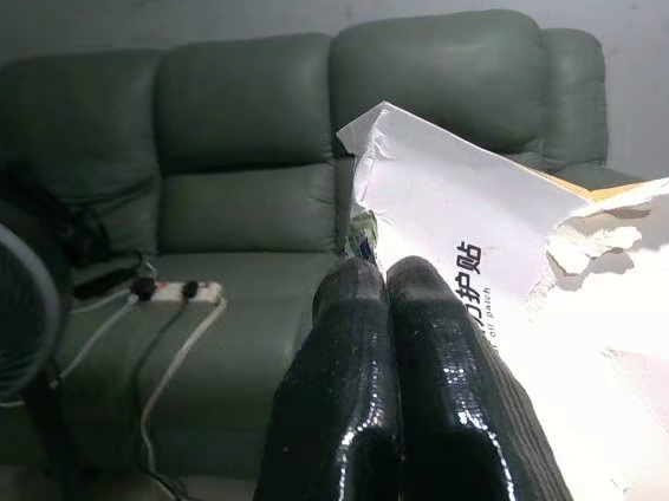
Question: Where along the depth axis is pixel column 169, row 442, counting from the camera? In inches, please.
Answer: 36.2 inches.

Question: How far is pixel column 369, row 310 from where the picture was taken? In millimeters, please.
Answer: 70 millimeters.

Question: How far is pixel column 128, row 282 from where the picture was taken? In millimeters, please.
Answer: 1116 millimeters.

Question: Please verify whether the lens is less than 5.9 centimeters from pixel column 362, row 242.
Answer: No.

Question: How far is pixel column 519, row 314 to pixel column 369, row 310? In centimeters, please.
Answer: 6.7 centimeters.

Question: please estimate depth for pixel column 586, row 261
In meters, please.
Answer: 0.129 meters.

